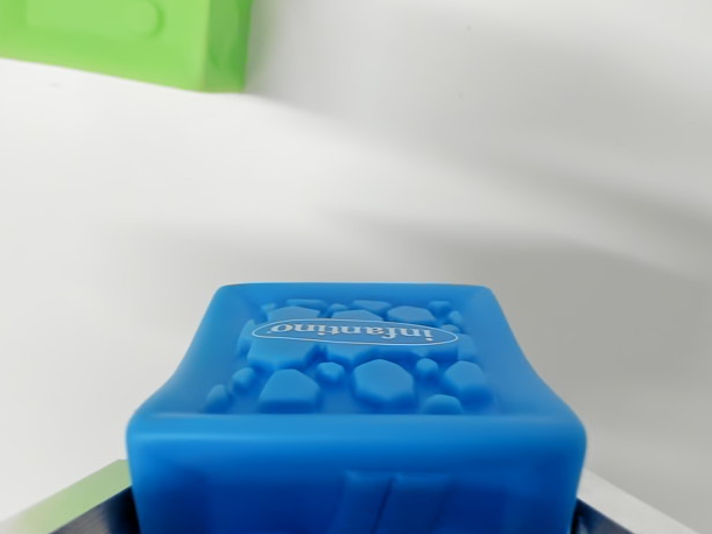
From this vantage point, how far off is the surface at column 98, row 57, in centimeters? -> around 14.6 cm
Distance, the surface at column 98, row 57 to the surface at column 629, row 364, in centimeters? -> around 20.2 cm
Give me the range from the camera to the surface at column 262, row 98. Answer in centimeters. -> around 19.7 cm
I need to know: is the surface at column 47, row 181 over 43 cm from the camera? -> no
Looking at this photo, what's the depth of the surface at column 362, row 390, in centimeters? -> around 8.0 cm
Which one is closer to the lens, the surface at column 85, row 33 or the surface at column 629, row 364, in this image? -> the surface at column 85, row 33
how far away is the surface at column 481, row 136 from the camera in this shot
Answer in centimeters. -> around 19.9 cm
